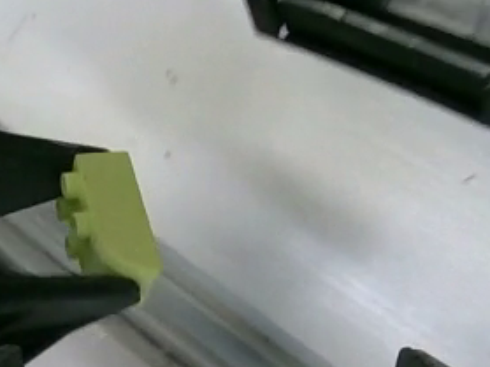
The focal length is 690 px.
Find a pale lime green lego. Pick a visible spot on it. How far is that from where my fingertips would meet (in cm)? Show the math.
Where the fingertips would meet: at (207, 362), depth ≈ 14.9 cm
Pale lime green lego: at (111, 239), depth ≈ 22.3 cm
Ahead = object depth − fingertip depth = 22.3 − 14.9 = 7.4 cm
Right of the fingertips ≈ -3.4 cm
Down from the fingertips ≈ -3.0 cm
Straight-line distance = √(ahead² + right² + down²) = √(7.4² + (-3.4)² + (-3.0)²) = 8.7 cm
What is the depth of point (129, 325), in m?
0.42
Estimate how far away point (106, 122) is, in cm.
39.0
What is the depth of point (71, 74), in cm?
40.0
